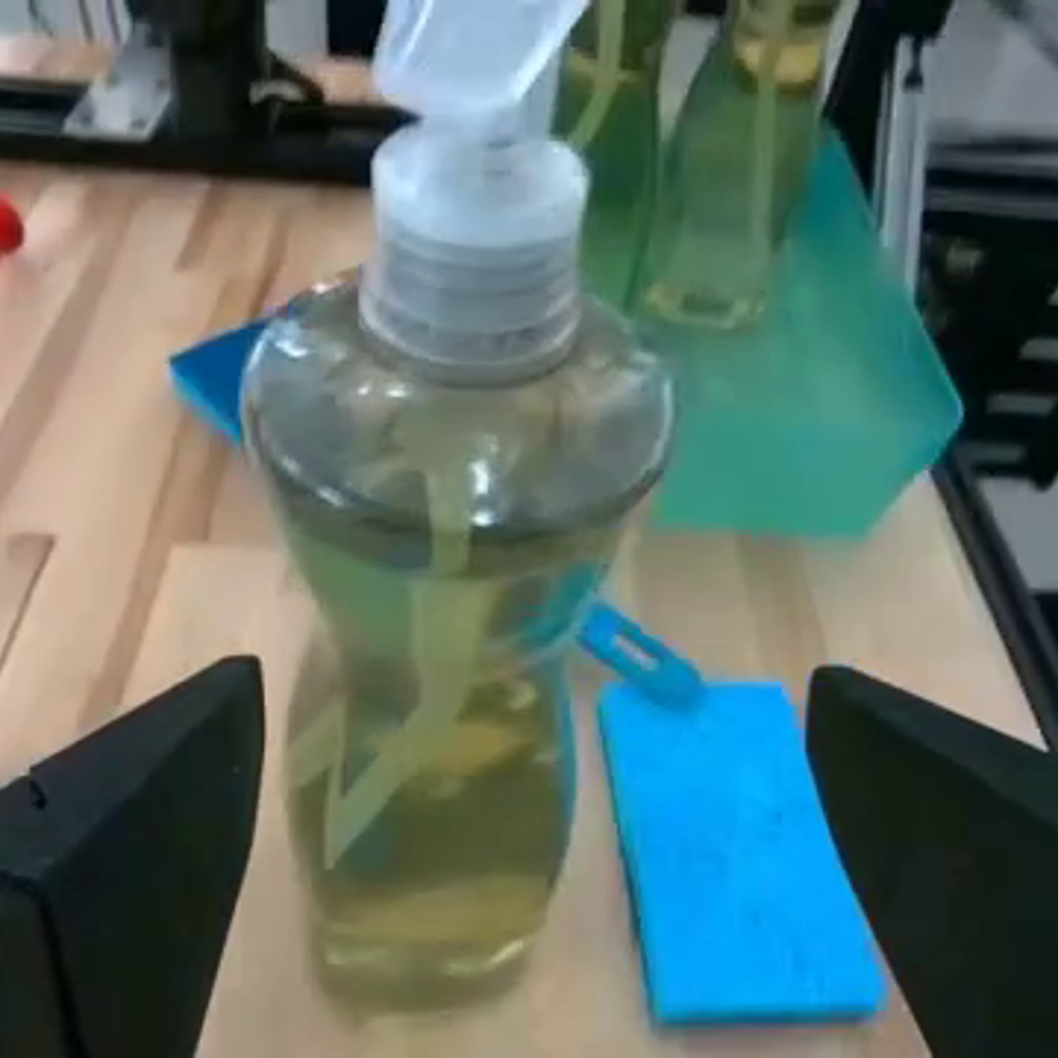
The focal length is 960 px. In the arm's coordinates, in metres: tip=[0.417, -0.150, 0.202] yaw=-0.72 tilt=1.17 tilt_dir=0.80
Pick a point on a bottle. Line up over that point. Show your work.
Bottle: pixel (456, 395)
Spot straight below the gripper: below the picture
Offset right in the picture ≈ -0.012 m
Offset up in the picture ≈ 0.033 m
Picture right, in the arm's axes = (cos(yaw), sin(yaw)) = (cos(-0.72), sin(-0.72)) = (0.752, -0.659)
Picture up, in the arm's axes = (-sin(yaw), cos(yaw)) = (0.659, 0.752)
Move = offset right × picture right + offset up × picture up = -0.012 × (0.752, -0.659) + 0.033 × (0.659, 0.752) = (0.013, 0.033) m
New position = tip + move = (0.417, -0.150) + (0.013, 0.033) = (0.430, -0.117) m
Distance to move = √(0.013² + 0.033²) = 0.035 m
Lined up before moving (within 0.02 m)? 0.035 ≥ 0.02, so no
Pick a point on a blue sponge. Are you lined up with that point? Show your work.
Blue sponge: pixel (750, 921)
Spot straight below the gripper: below the picture
Offset right in the picture ≈ 0.091 m
Offset up in the picture ≈ 0.053 m
Picture right, in the arm's axes = (cos(yaw), sin(yaw)) = (cos(-0.72), sin(-0.72)) = (0.752, -0.659)
Picture up, in the arm's axes = (-sin(yaw), cos(yaw)) = (0.659, 0.752)
Move = offset right × picture right + offset up × picture up = 0.091 × (0.752, -0.659) + 0.053 × (0.659, 0.752) = (0.103, -0.020) m
New position = tip + move = (0.417, -0.150) + (0.103, -0.020) = (0.520, -0.170) m
Distance to move = √(0.103² + (-0.020)²) = 0.105 m
Lined up (within 0.02 m)? 0.105 ≥ 0.02, so no
